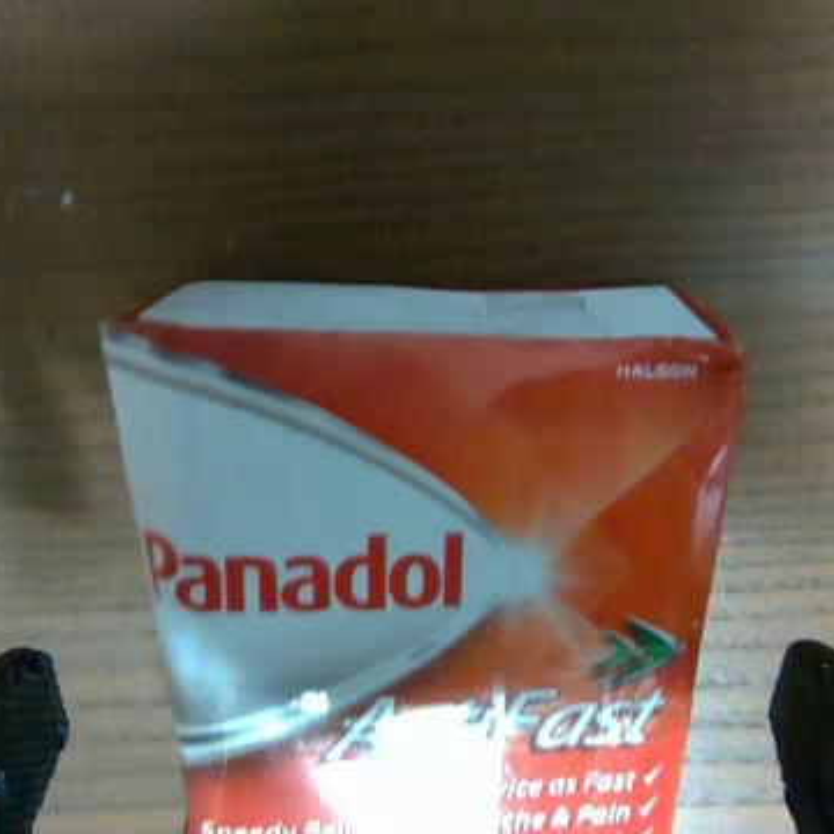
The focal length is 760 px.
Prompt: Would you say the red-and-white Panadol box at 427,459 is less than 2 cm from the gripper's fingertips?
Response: no

